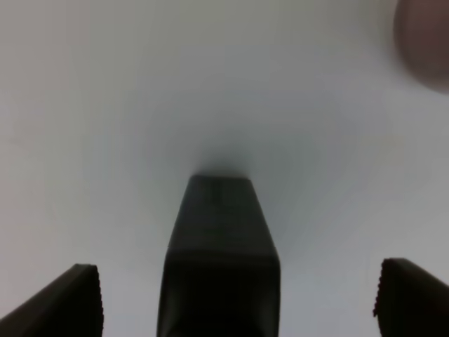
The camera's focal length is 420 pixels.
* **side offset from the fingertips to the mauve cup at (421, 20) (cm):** 7 to the right
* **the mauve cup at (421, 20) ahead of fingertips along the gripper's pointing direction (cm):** 6
